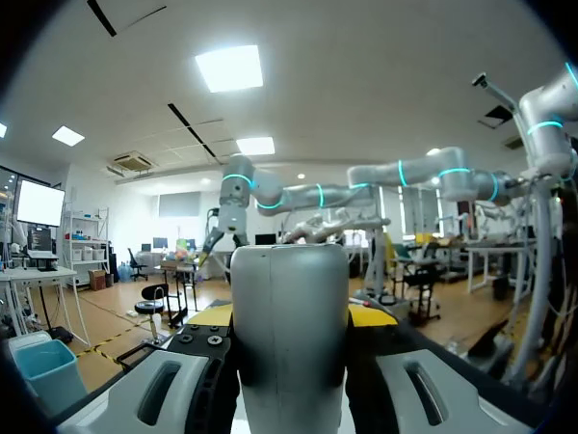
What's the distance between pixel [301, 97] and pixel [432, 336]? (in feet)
9.8 feet
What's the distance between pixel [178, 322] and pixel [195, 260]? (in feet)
2.7 feet
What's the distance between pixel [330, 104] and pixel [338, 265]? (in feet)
8.7 feet
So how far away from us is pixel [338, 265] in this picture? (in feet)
0.3 feet
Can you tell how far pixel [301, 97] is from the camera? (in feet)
7.0 feet
